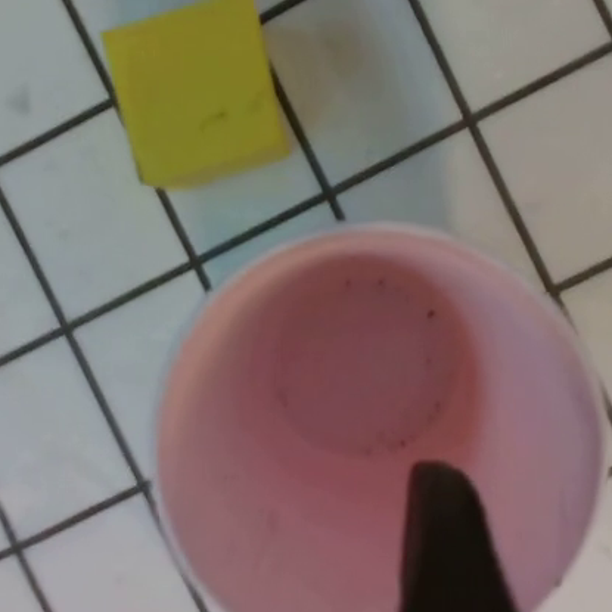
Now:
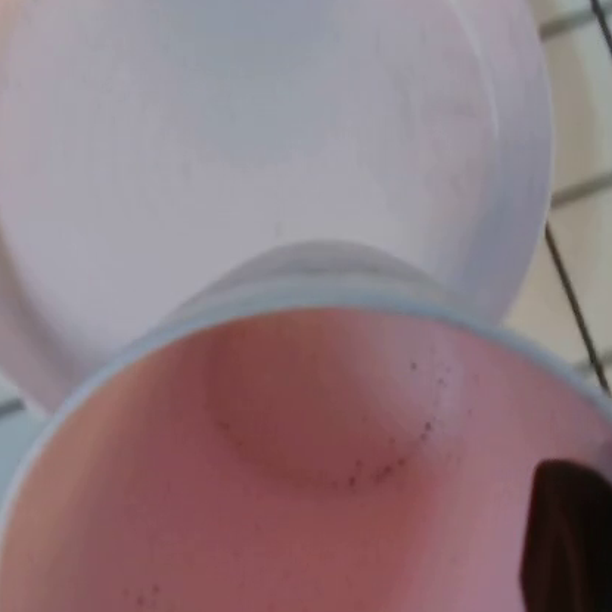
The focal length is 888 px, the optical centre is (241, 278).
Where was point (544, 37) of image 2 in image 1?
out of view
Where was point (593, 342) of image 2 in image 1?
out of view
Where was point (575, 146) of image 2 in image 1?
out of view
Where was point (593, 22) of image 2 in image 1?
out of view
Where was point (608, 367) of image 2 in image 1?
out of view
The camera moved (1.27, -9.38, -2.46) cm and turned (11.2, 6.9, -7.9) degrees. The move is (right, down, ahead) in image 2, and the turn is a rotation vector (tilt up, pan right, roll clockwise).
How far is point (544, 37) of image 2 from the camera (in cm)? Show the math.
In image 1: out of view, so can't triangulate
Depth ~ 31.6 cm
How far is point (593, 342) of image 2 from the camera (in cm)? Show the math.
In image 1: out of view, so can't triangulate
Depth ~ 30.5 cm
